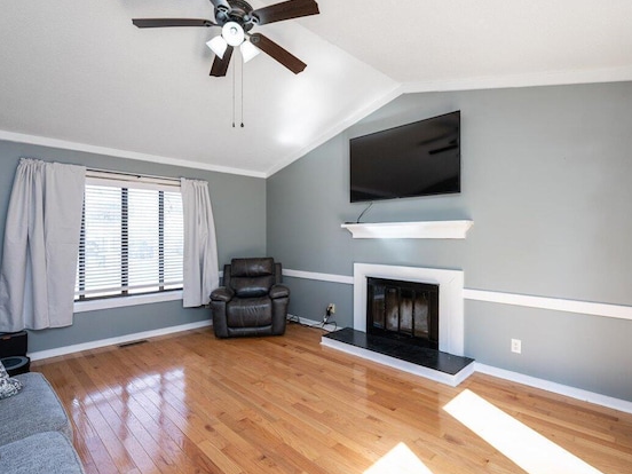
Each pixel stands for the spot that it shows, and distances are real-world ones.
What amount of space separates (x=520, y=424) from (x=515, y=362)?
0.78 metres

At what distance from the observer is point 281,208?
5.32 m

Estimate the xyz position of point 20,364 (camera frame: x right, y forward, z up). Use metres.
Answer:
(-2.36, 2.73, -1.02)

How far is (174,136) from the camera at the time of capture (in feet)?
13.1

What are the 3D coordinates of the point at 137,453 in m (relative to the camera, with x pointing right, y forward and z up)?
(-1.08, 2.05, -1.31)

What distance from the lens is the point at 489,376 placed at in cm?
302

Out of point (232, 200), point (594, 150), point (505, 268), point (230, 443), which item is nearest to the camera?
point (230, 443)

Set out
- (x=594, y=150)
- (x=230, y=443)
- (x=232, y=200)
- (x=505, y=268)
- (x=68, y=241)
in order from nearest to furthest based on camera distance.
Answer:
(x=230, y=443) → (x=594, y=150) → (x=505, y=268) → (x=68, y=241) → (x=232, y=200)

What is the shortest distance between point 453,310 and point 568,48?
2.33m

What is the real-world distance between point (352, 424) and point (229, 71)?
3128mm

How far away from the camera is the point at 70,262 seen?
3.74m

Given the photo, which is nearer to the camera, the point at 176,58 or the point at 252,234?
the point at 176,58

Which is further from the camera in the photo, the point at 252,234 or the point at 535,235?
the point at 252,234

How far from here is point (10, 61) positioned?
2.60 meters

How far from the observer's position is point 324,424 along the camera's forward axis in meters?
2.31

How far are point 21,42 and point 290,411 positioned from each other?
335 centimetres

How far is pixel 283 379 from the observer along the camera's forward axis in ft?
9.97

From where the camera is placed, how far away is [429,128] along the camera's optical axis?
3.40 meters

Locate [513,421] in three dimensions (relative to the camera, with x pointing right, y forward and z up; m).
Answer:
(1.39, 2.27, -1.30)

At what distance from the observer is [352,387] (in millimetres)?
2853

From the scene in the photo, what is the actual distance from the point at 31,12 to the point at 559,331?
4.54m

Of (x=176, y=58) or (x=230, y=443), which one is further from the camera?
(x=176, y=58)

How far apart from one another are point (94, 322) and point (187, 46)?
10.7 feet
